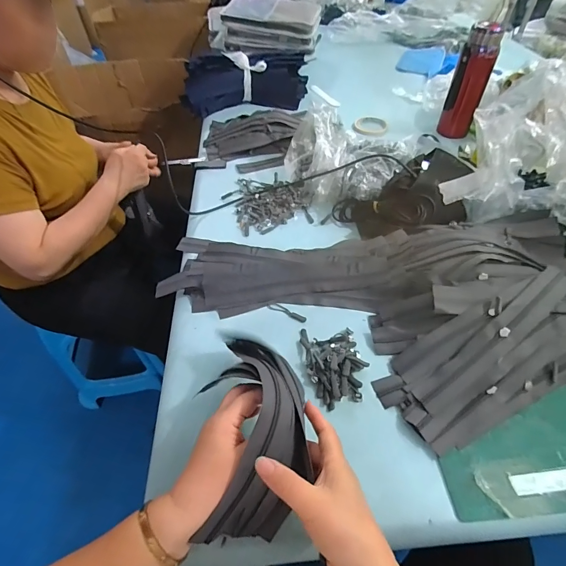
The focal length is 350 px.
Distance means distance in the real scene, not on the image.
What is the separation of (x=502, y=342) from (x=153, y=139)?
1196 millimetres

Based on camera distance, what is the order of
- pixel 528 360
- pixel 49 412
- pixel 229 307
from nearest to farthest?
pixel 528 360 < pixel 229 307 < pixel 49 412

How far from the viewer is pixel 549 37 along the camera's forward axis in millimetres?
1930

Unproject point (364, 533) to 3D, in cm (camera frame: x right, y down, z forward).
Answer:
(6.3, 19.5, 27.1)

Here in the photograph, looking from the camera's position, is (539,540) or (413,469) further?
(539,540)

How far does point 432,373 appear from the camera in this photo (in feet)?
1.49

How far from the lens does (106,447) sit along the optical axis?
120.4 cm

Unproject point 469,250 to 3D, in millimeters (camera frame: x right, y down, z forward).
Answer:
(278, -49, 519)

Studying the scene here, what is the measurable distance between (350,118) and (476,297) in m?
0.71

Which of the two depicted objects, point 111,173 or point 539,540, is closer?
point 111,173

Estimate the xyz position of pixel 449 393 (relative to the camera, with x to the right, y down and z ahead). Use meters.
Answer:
(0.206, 0.137, 0.431)

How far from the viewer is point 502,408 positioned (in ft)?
1.40

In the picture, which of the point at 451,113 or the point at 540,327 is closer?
the point at 540,327

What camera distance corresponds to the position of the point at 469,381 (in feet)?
1.42

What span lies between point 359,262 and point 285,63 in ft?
2.37

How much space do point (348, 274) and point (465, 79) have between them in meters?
0.61

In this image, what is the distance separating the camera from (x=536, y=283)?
47.9 centimetres

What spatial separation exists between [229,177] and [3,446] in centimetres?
117.9

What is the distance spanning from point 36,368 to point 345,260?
4.015 ft

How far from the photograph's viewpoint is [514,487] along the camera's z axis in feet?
1.23

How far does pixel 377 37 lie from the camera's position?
1398 millimetres

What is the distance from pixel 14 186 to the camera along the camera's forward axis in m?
0.59

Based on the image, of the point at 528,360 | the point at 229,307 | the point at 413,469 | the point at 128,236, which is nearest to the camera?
the point at 413,469
